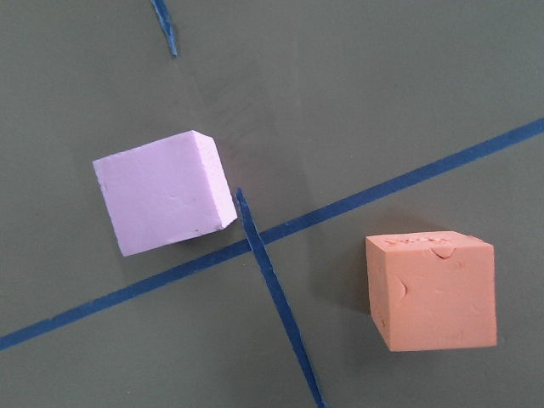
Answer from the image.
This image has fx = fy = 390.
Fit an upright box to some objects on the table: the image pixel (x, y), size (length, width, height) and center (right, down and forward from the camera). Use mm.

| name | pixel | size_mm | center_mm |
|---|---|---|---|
| pink foam block | [432, 290] | [60, 58, 63] | [93, 49, 247] |
| pink foam block | [156, 194] | [64, 57, 59] | [-61, -8, 251] |

